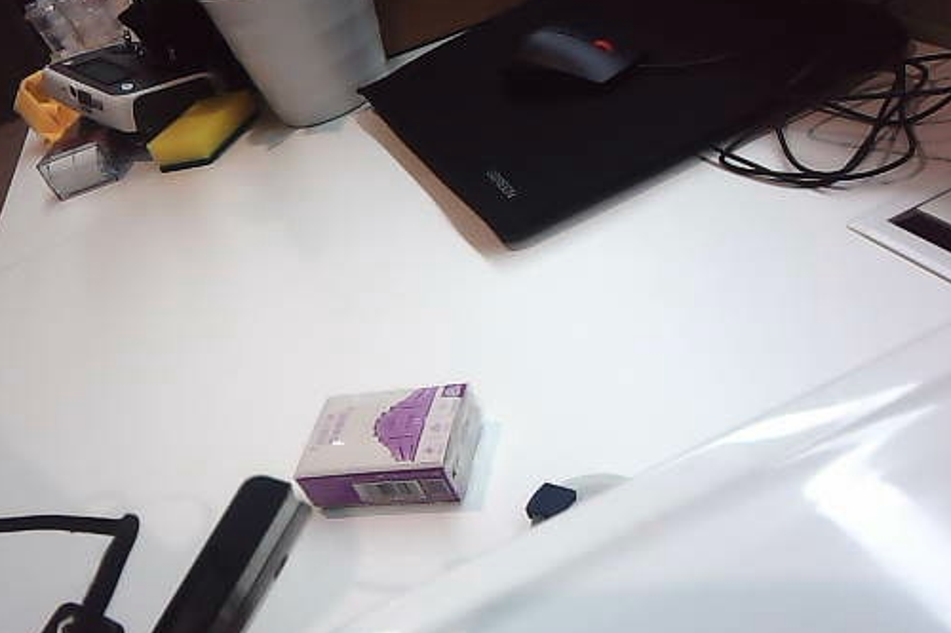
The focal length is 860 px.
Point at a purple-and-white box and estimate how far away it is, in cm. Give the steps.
Location: (392, 445)
Edge pixels: (305, 449), (476, 442)
Apparent size = sqrt((476 - 305)**2 + (449 - 442)**2) = 171 px
True size ~ 8.0 cm
Distance = focal length * true size / apparent size = 860 * 8.0 / 171 = 40.2 cm
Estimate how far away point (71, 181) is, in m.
0.931
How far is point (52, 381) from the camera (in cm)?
61.7
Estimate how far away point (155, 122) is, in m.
0.926
